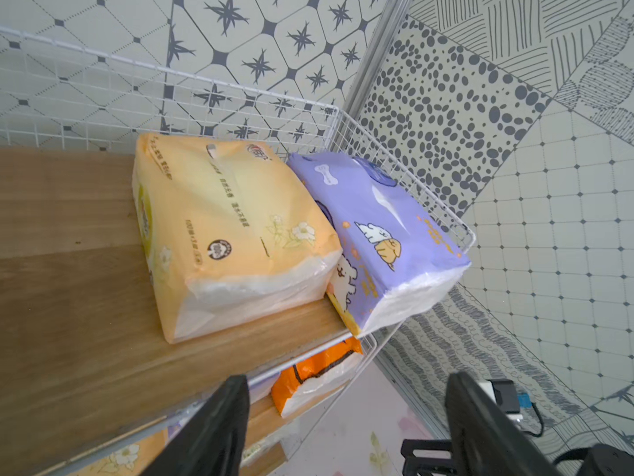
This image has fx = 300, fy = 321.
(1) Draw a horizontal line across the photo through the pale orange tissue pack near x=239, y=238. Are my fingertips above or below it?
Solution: Below
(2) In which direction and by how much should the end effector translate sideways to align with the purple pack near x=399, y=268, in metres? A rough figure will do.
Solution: Right by 0.03 metres
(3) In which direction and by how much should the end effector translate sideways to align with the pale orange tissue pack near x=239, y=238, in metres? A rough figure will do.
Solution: Left by 0.06 metres
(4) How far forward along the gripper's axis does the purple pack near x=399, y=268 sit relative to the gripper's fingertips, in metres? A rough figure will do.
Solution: Approximately 0.09 metres
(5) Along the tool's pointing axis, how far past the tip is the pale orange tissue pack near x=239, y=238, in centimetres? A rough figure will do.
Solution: Approximately 8 centimetres
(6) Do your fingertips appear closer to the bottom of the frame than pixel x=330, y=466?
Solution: No
